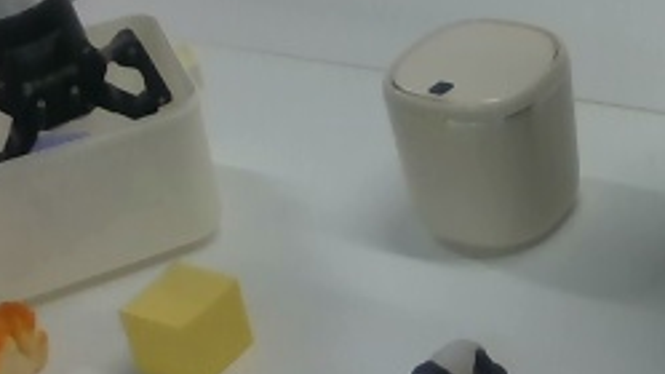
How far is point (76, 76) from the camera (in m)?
1.196
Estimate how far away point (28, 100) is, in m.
1.188
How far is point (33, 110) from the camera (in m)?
1.184
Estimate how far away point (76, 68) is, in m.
1.193
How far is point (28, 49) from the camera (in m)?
1.144
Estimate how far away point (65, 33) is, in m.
1.160
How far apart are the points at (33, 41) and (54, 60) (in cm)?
2.1
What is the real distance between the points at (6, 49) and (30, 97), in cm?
5.6
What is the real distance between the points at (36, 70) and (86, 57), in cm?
4.8
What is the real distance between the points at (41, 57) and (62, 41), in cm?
1.9
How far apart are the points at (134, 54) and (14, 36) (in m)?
0.097
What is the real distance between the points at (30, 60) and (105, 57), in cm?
6.9
